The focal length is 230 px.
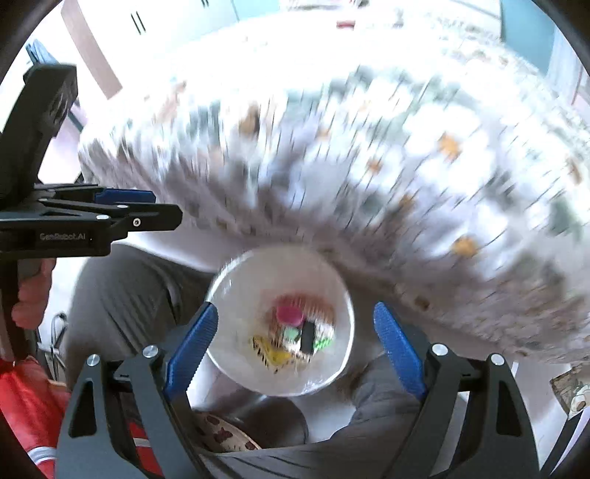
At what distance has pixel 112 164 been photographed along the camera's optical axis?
354 millimetres

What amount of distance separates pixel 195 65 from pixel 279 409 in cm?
76.3

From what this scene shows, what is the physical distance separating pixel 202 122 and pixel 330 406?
661 millimetres

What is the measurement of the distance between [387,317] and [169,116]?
33.0cm

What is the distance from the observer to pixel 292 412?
1.467ft

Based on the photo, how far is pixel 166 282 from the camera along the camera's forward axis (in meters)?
0.347

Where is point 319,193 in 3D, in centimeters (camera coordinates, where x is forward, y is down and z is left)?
(18.7, -4.3, -1.8)

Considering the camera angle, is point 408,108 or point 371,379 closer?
point 408,108

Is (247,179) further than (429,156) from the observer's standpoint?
Yes

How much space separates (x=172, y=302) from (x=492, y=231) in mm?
437

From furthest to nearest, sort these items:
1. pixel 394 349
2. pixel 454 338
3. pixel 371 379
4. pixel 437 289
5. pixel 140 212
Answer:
pixel 454 338 → pixel 371 379 → pixel 437 289 → pixel 140 212 → pixel 394 349

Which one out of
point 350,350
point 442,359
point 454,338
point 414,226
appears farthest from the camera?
point 454,338

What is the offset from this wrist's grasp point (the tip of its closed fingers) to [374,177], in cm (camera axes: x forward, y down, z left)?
(2.6, -8.7, -5.5)

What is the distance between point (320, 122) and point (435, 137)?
0.090 metres

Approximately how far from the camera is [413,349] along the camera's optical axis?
72mm

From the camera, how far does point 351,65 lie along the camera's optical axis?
15.9cm

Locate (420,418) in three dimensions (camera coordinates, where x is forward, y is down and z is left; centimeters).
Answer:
(4.2, 4.9, -3.4)

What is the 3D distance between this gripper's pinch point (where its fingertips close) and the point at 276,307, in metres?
0.446

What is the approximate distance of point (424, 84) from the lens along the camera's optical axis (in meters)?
0.133

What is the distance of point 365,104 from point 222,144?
145mm

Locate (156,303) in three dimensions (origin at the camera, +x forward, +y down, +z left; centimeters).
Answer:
(29.8, 9.3, 22.5)

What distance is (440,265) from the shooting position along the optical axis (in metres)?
0.160

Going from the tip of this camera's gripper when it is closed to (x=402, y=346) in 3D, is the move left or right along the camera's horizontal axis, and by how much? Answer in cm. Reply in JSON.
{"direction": "right", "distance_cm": 4.1}

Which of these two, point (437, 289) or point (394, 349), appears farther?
point (437, 289)

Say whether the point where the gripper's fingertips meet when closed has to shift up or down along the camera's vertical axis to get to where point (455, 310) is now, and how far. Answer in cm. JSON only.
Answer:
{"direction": "down", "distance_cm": 4.2}

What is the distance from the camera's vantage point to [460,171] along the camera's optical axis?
0.122 metres

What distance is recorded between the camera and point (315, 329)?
55.6cm
